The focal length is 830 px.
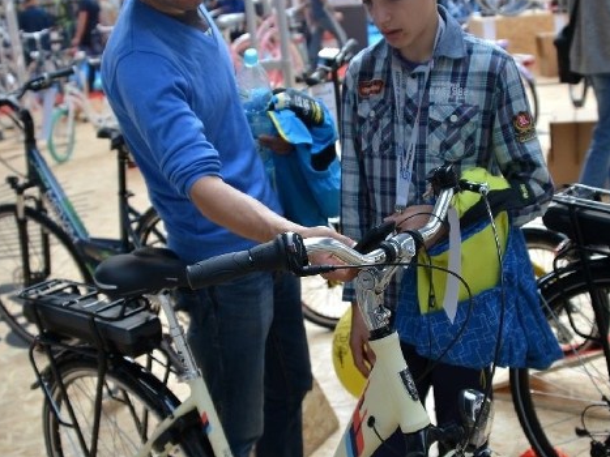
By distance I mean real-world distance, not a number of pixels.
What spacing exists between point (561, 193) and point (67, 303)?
1.28 meters

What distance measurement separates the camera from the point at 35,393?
12.6ft

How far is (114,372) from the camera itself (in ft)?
6.81

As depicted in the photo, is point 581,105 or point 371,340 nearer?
point 371,340

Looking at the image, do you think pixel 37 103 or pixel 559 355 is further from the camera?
pixel 37 103

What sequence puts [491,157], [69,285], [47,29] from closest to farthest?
[491,157] < [69,285] < [47,29]

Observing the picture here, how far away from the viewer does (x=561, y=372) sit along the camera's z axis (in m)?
2.82

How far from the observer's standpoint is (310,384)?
2.46 metres

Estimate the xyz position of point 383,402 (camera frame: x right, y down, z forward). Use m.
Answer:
(0.14, 0.32, 1.50)

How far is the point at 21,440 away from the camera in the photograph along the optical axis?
344 cm

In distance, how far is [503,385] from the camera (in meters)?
2.98

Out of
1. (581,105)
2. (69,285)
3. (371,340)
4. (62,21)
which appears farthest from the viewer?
(62,21)

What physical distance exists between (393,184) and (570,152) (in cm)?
384

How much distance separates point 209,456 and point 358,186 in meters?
0.70

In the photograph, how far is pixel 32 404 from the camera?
148 inches

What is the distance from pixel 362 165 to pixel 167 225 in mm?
480

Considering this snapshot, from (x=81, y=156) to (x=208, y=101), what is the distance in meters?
8.18

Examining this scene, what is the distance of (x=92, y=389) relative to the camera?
2.23 meters

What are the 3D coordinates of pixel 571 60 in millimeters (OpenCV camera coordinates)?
(1364, -863, 4156)

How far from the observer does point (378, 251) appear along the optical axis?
1.31 meters

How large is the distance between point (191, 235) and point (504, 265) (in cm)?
71

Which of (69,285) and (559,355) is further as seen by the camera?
(69,285)

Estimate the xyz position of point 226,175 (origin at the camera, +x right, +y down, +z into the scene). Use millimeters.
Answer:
(-171, -118, 1888)
